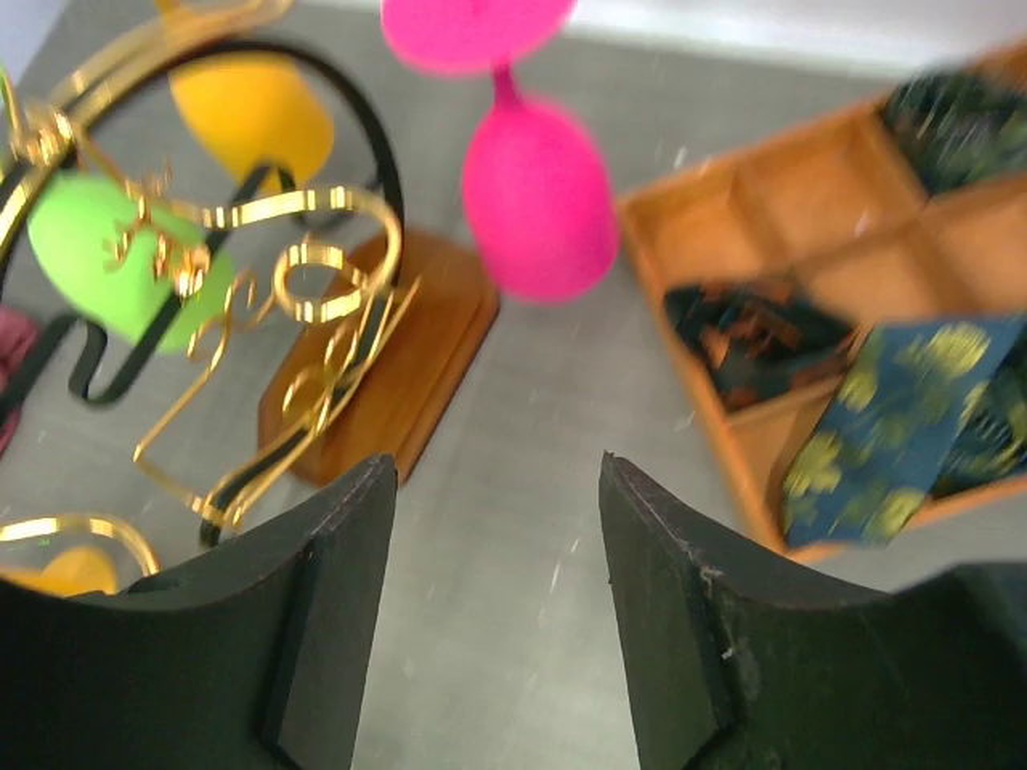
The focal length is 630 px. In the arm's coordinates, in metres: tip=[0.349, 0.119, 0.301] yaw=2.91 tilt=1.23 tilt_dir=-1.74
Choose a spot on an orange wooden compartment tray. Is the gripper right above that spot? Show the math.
Orange wooden compartment tray: pixel (825, 204)
Where the gripper would land: (583, 567)
Error right in the image ≈ 0.187 m
Error up in the image ≈ 0.245 m
Image right, in the arm's axes = (cos(yaw), sin(yaw)) = (cos(2.91), sin(2.91)) = (-0.973, 0.230)
Image up, in the arm's axes = (-sin(yaw), cos(yaw)) = (-0.230, -0.973)
Move = error right × image right + error up × image up = 0.187 × (-0.973, 0.230) + 0.245 × (-0.230, -0.973) = (-0.238, -0.195) m
New position = tip + move = (0.349, 0.119) + (-0.238, -0.195) = (0.111, -0.076) m
Distance to move = √((-0.238)² + (-0.195)²) = 0.308 m
Lined up (within 0.02 m)? 0.308 ≥ 0.02, so no
